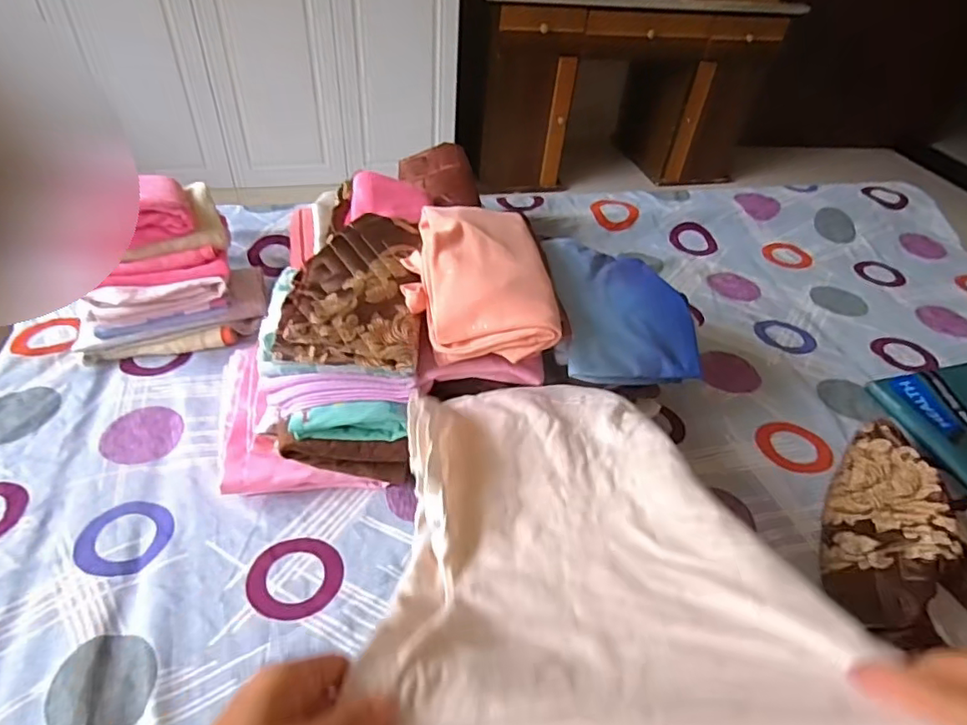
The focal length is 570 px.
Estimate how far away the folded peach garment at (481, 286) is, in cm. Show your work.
Endpoints: (401, 290), (553, 289)
Real size ≈ 17.5 cm
Apparent size = √((553 - 401)² + (290 - 289)²) = 152 px
Distance = focal length · real size / apparent size = 570 · 17.5 / 152 = 65.6 cm
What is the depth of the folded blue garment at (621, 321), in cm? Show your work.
Endpoints: (557, 348), (699, 348)
Real size ≈ 18.0 cm
Apparent size = 699 - 557 = 142 px
Distance = focal length · real size / apparent size = 570 · 18.0 / 142 = 72.3 cm
